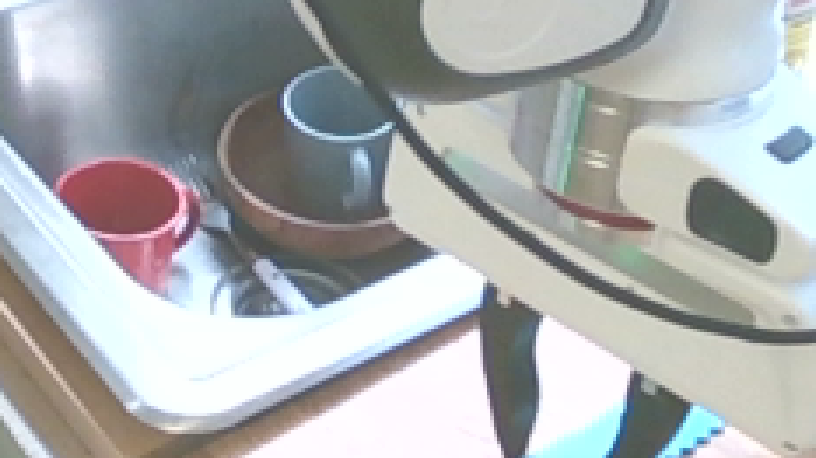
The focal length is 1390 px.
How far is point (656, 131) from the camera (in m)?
0.447
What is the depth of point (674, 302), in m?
0.490
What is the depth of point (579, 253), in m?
0.516
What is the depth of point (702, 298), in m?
0.483
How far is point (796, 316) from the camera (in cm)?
44.4
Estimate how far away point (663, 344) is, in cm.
50.1
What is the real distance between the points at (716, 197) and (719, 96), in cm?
3.3
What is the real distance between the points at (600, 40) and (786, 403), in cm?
15.6
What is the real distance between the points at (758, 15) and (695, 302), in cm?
10.8
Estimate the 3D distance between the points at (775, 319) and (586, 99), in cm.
9.6
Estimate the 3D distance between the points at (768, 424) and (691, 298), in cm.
4.9
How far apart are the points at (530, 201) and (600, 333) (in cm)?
5.6
